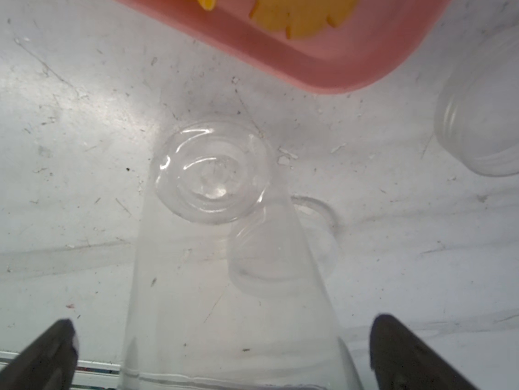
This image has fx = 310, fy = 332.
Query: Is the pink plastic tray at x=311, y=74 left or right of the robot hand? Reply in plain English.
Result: To line up with the pink plastic tray at x=311, y=74, the gripper must shift right.
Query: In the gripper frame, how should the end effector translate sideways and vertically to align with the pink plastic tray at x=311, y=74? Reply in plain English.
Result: To line the gripper up with the pink plastic tray at x=311, y=74 in its own frame, it should move 3cm to the right and 6cm up.
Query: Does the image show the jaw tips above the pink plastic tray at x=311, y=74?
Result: No.
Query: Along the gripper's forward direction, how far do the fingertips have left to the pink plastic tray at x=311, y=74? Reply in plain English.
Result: Measured along the approach axis, the fingertips are short of the pink plastic tray at x=311, y=74 by 6cm.
